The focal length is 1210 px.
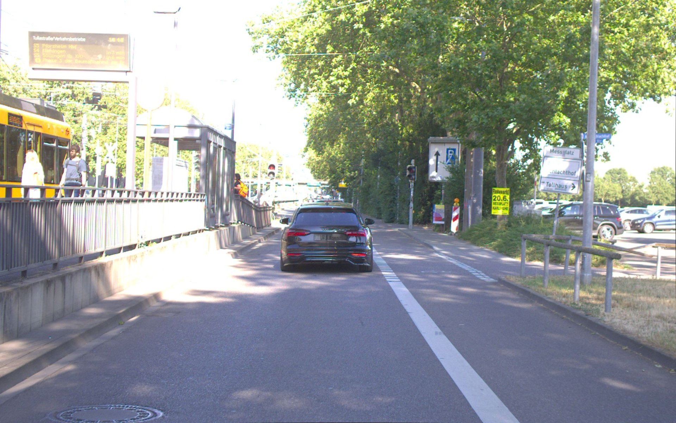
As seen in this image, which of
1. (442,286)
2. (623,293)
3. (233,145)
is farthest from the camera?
(233,145)

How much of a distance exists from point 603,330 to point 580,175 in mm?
19918

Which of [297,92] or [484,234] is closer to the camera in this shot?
[484,234]

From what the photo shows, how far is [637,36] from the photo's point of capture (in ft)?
133

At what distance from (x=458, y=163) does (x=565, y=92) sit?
19075 mm

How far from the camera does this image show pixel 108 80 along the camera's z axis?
19539 mm

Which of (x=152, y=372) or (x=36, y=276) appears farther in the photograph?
(x=36, y=276)

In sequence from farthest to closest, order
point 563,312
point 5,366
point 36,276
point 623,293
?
1. point 623,293
2. point 563,312
3. point 36,276
4. point 5,366

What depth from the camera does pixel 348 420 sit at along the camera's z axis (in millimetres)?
8173

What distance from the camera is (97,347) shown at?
1200cm

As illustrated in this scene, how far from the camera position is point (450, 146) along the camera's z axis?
5493 cm

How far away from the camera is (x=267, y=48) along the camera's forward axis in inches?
2269

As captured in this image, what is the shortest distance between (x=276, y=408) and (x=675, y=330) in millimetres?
6116

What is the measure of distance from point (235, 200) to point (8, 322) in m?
23.9

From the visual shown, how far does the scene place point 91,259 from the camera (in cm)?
1515

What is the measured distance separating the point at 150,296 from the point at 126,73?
4.62 m

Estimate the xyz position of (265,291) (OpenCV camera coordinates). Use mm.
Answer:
(-1090, 1306, 18867)

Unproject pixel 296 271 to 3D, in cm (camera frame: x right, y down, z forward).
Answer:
(-77, 125, 2354)

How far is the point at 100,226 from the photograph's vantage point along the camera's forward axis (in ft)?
51.1

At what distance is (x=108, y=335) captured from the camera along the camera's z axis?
42.7ft

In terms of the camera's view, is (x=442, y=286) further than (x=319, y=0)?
No

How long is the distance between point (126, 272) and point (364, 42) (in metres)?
37.1

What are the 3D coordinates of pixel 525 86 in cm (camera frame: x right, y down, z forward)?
(615, -390, 3920)
